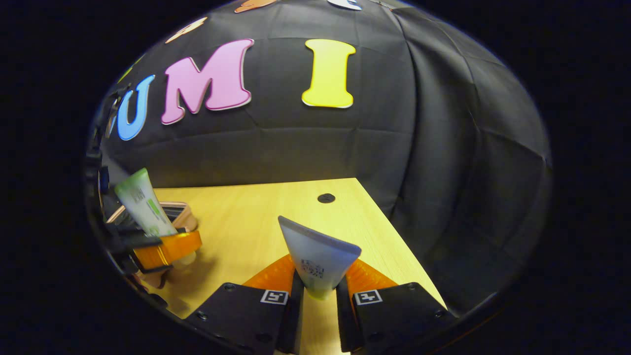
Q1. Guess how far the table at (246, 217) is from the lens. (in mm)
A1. Approx. 396 millimetres.

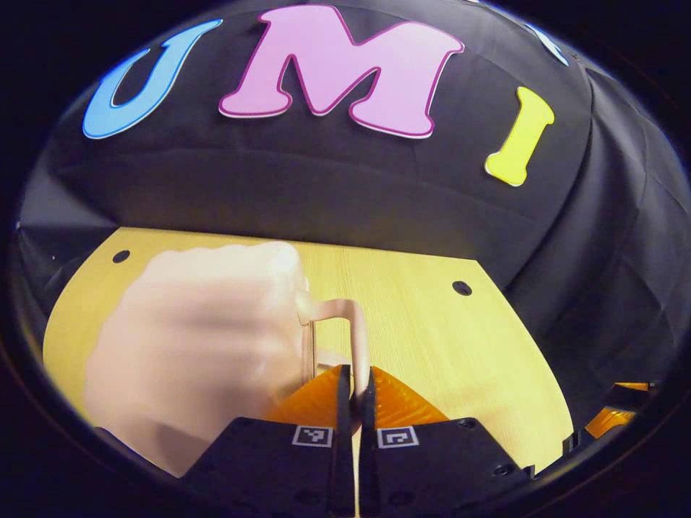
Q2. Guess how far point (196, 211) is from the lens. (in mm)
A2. Approx. 428 millimetres.

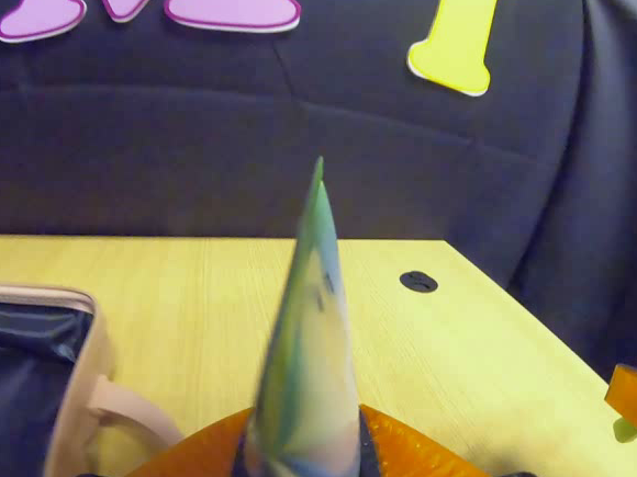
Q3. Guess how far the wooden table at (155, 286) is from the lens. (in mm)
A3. Approx. 378 millimetres.

